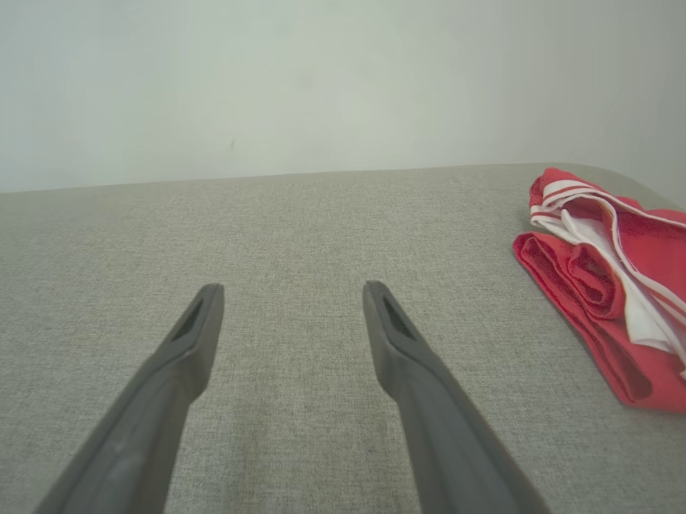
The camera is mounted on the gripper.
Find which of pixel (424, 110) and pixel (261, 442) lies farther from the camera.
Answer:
That would be pixel (424, 110).
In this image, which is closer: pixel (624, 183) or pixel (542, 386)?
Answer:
Pixel (542, 386) is in front.
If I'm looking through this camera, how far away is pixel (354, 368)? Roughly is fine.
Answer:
Approximately 7in.
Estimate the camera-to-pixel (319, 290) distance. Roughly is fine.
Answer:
Close to 9in.
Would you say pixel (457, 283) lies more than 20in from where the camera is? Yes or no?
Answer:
no
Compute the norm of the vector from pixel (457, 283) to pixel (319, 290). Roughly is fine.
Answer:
approx 3in
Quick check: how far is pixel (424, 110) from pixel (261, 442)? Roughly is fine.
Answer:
approx 20in
